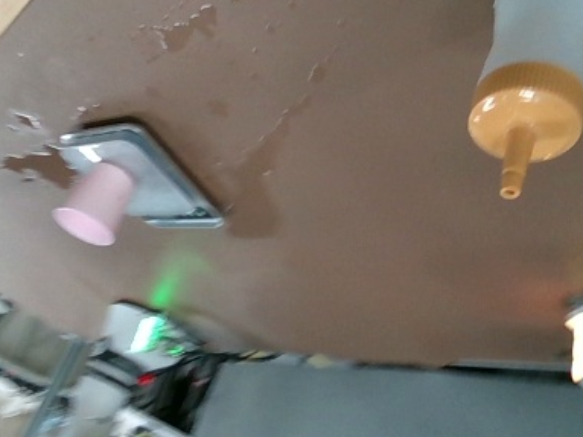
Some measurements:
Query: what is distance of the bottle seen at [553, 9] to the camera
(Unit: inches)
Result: The depth is 12.3 in.
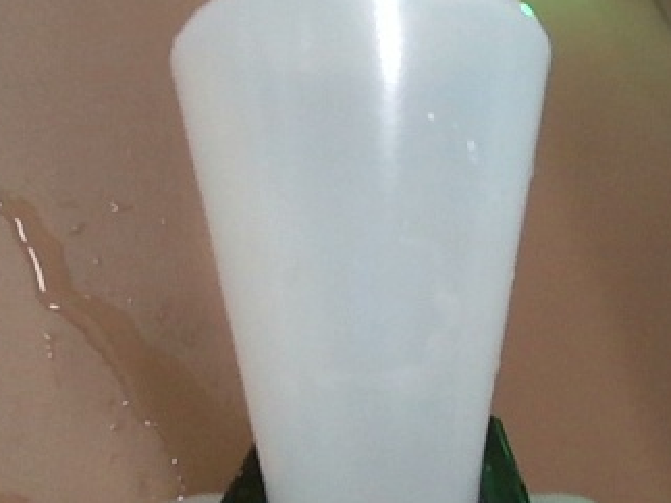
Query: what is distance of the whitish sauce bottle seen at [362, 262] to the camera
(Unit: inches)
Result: The depth is 5.0 in.
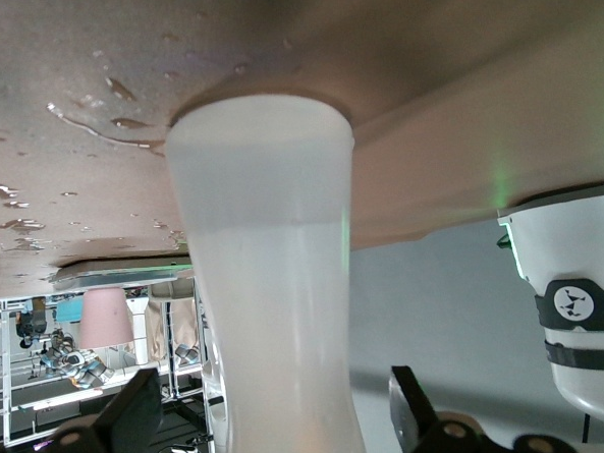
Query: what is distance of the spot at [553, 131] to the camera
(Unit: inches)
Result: The depth is 8.0 in.
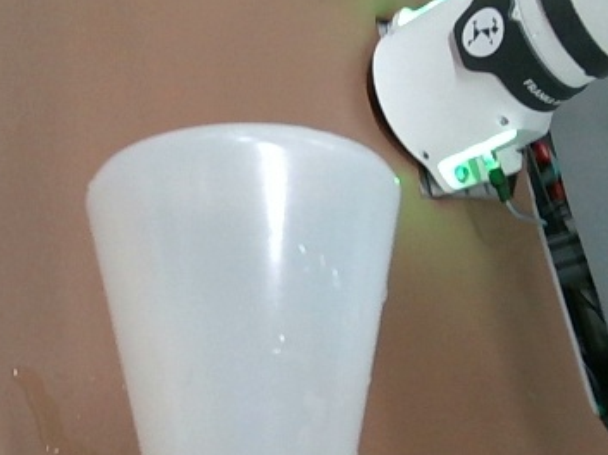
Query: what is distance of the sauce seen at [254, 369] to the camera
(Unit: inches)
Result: The depth is 4.9 in.
